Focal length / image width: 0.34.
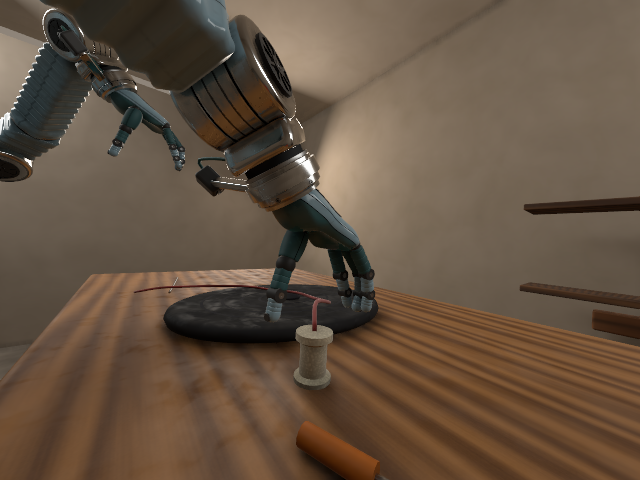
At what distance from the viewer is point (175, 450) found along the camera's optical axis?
0.587 feet

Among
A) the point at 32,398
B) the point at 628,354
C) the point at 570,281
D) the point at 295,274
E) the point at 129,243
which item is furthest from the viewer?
the point at 129,243

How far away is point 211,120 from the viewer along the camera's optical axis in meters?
0.16

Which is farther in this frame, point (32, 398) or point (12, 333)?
point (12, 333)

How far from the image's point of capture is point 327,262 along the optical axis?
2672mm

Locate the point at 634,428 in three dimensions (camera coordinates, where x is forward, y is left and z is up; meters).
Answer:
(0.229, -0.302, -0.181)

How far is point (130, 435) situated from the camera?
19.0 cm

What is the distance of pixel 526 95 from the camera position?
1.37 meters

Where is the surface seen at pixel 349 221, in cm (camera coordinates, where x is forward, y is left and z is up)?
(243.4, -30.1, 18.9)

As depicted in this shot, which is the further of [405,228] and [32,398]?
[405,228]

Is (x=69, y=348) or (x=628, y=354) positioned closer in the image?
(x=69, y=348)

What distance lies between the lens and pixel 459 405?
0.25m

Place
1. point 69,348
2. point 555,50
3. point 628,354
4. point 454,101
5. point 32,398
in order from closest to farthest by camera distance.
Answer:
point 32,398 → point 69,348 → point 628,354 → point 555,50 → point 454,101

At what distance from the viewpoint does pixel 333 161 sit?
2671 millimetres

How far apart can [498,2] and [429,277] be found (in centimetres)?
182.1

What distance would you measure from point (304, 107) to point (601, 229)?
272.9cm

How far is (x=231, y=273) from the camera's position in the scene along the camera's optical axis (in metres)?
1.05

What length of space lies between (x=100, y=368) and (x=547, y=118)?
1.99m

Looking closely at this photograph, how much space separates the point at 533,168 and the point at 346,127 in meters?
1.70

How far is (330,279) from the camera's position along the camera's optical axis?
1.03 m

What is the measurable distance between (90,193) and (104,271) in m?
0.65

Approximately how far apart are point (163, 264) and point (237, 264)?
71.3 centimetres

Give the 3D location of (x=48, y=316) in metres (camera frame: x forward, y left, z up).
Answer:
(1.831, 2.084, -0.587)
